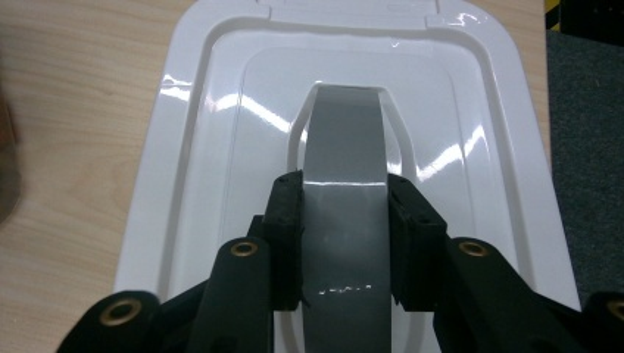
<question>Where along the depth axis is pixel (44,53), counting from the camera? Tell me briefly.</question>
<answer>Depth: 7.4 inches.</answer>
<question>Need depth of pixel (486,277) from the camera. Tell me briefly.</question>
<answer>About 2.4 inches from the camera.</answer>
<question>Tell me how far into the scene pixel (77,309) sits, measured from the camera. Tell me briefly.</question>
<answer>Looks like 5.6 inches.</answer>
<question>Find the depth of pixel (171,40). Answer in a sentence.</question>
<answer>It's 6.9 inches away.</answer>
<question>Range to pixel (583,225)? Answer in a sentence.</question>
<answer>I'd say 33.7 inches.</answer>
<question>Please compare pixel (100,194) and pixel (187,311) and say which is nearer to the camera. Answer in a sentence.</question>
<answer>The nearer one is pixel (187,311).</answer>
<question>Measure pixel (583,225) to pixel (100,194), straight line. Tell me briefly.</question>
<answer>Around 43.2 inches.</answer>
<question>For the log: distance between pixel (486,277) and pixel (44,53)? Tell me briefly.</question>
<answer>About 9.7 inches apart.</answer>
